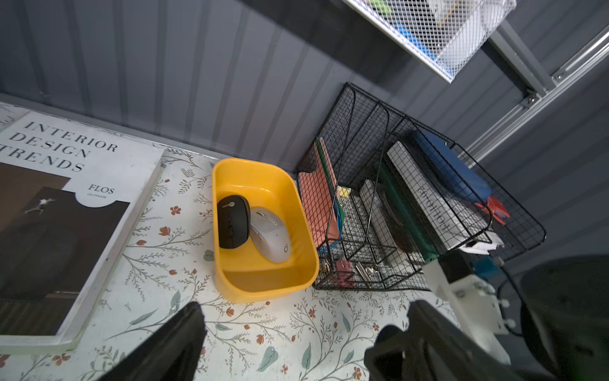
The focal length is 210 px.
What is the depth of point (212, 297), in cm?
30.6
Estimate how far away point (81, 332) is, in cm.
22.8
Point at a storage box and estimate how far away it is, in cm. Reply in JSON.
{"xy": [263, 277], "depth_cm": 35.6}
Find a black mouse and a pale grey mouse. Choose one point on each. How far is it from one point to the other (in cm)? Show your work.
Black mouse: pixel (232, 223), depth ~ 34.8 cm
Pale grey mouse: pixel (272, 236), depth ~ 37.2 cm
Difference across the image ~ 6.6 cm
Depth difference = 37.2 - 34.8 = 2.4 cm
Total distance = sqrt(difference across the image**2 + depth difference**2) = sqrt(6.6**2 + 2.4**2) = 7.0 cm
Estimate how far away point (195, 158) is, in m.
0.447
